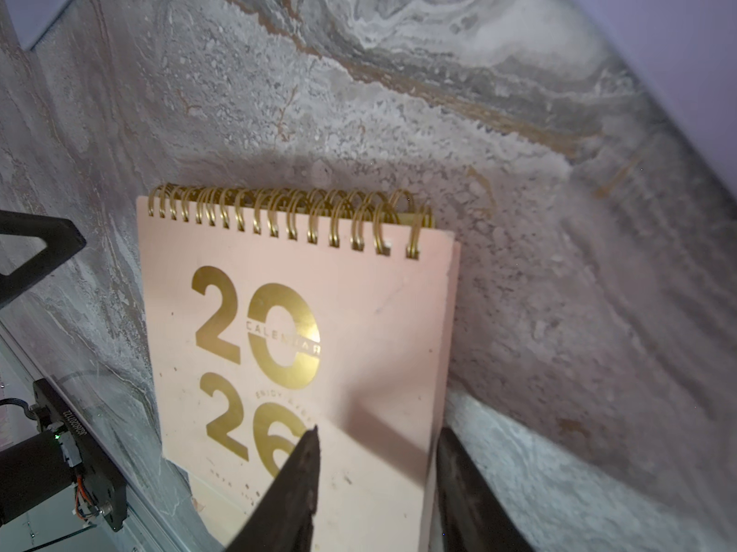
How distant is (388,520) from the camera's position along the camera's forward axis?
103 mm

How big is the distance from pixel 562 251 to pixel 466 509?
0.067 metres

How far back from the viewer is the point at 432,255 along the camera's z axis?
81mm

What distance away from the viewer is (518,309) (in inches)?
3.80

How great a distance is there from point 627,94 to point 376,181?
72 millimetres

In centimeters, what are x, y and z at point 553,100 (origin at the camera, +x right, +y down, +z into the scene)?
(5.0, -4.4, 8.2)

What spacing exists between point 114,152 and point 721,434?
12.08 inches

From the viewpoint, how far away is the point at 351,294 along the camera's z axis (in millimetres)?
94

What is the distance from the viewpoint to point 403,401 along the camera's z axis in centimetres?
9.2

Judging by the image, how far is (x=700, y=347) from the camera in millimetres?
77

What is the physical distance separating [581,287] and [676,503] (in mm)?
62

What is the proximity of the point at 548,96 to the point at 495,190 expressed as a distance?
1.01 inches

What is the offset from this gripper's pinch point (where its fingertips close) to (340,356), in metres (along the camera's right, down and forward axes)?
(-0.011, -0.025, 0.004)

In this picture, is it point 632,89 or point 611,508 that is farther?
point 611,508

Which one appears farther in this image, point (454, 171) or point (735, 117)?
point (454, 171)

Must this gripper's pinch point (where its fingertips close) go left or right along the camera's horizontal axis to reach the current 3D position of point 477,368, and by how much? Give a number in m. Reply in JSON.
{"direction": "right", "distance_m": 0.036}

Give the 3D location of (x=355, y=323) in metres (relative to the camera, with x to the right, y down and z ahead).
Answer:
(-0.004, 0.013, 0.095)

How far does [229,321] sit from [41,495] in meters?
0.395

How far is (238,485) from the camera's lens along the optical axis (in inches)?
5.77

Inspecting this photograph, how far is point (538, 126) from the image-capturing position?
85 millimetres

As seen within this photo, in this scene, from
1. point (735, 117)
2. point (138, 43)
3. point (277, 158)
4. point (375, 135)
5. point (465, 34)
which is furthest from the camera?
point (138, 43)

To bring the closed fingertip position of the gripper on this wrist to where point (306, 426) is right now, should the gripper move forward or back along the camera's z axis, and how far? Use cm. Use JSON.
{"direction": "forward", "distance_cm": 1.8}

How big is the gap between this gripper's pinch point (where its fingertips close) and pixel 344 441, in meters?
0.015

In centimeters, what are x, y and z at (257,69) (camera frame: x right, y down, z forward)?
(-4.7, -8.2, 13.1)

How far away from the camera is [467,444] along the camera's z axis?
0.115 metres

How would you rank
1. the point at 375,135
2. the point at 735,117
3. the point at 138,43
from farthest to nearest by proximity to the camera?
the point at 138,43 → the point at 375,135 → the point at 735,117

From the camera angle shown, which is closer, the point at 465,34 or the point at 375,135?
the point at 465,34
